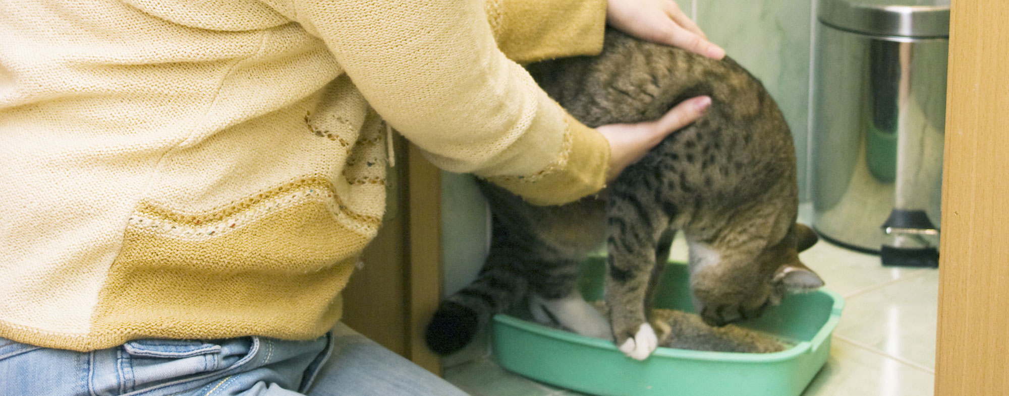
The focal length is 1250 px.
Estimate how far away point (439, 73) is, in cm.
86.4
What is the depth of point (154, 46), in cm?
84.8
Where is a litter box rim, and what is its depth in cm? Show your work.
Pixel: (693, 353)
Opposite edges: (493, 320), (826, 338)
Apparent span = √((826 − 493)² + (338 − 320)²) = 333 px
Physical span ≈ 34.5 cm
Depth = focal length × physical span / apparent span = 1250 × 34.5 / 333 = 129.5 cm
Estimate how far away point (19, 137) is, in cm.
86.0
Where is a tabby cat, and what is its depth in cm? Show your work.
Pixel: (648, 205)
Opposite edges: (430, 344), (784, 121)
Apparent span = √((784 − 430)² + (344 − 121)²) = 418 px
Physical span ≈ 43.6 cm
Depth = focal length × physical span / apparent span = 1250 × 43.6 / 418 = 130.4 cm
